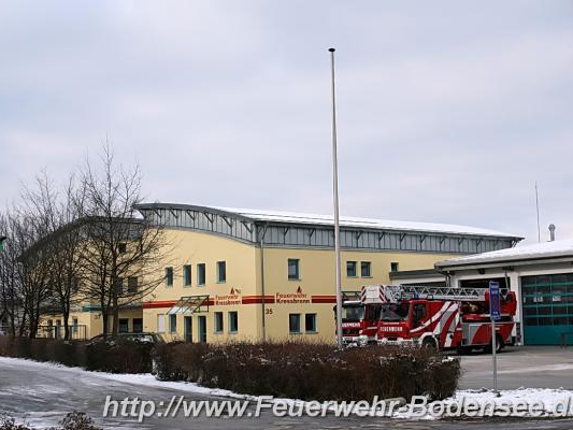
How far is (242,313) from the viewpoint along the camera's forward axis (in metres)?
50.0

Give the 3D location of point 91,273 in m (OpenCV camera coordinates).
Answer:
(-8.49, 2.56, 34.62)

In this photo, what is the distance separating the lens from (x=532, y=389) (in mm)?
18183

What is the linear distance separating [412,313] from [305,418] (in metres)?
21.4

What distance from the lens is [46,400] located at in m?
19.2

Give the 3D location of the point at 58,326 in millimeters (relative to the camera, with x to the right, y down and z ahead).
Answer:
(-16818, 8212, 58495)

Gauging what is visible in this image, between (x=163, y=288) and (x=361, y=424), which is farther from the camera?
(x=163, y=288)

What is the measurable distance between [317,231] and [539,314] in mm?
15144

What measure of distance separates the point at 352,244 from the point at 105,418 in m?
40.0

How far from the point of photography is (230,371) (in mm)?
20386

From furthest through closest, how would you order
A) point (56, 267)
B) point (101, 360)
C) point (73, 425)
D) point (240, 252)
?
point (240, 252) → point (56, 267) → point (101, 360) → point (73, 425)

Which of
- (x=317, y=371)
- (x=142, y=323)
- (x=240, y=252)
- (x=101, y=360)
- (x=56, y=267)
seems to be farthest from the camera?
(x=142, y=323)

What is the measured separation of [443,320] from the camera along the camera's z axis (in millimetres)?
37243

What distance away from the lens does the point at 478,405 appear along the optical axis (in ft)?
52.5

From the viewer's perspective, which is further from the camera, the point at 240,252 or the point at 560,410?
the point at 240,252

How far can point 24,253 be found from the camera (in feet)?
143

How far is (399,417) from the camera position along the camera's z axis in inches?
609

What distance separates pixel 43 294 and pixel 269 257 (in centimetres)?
1409

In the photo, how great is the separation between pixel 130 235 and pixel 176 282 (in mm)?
22224

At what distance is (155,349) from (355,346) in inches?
337

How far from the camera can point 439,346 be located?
36833 millimetres

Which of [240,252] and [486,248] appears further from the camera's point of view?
[486,248]

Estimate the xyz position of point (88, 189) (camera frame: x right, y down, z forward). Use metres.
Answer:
(-8.70, -1.11, 34.90)
